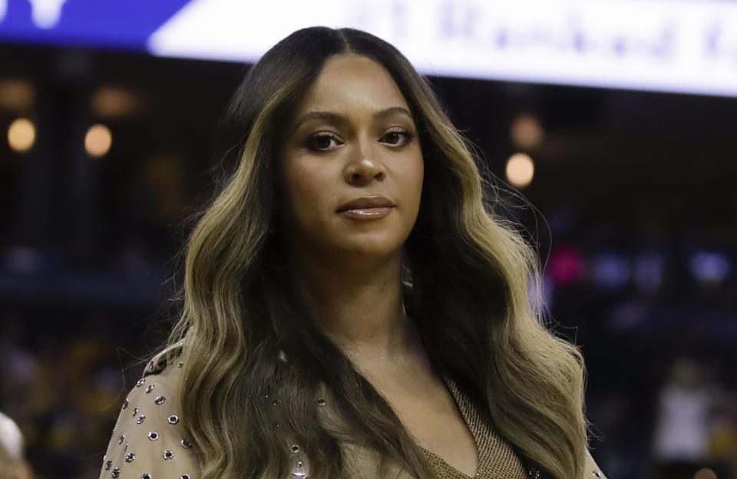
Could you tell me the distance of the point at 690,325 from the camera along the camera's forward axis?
53.2 feet

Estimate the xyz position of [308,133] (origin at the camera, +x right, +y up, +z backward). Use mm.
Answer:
(-114, 202, -4375)

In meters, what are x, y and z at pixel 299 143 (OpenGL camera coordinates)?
(-0.13, 0.18, -4.39)

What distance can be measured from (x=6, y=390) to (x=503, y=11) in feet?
15.0

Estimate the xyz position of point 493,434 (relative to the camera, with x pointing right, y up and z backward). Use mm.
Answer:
(241, -376, -4453)

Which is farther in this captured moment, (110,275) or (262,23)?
(110,275)

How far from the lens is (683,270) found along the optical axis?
16.5 meters

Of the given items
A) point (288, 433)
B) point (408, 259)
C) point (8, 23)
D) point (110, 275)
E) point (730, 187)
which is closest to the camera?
point (288, 433)

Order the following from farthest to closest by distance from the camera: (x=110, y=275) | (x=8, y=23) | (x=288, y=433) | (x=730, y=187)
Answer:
(x=730, y=187) → (x=110, y=275) → (x=8, y=23) → (x=288, y=433)

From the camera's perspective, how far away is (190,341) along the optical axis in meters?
4.20

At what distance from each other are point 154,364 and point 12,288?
11.0 metres

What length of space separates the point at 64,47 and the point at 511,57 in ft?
7.41

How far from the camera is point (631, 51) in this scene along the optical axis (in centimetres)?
1037

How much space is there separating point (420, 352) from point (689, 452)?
9.37 meters

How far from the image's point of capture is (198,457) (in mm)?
3947

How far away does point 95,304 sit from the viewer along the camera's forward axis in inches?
603

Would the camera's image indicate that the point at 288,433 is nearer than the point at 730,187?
Yes

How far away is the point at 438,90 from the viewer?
6832 millimetres

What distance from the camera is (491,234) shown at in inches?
187

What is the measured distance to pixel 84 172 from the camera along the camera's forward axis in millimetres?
15305

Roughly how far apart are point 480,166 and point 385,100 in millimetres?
1474

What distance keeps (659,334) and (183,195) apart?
347 centimetres
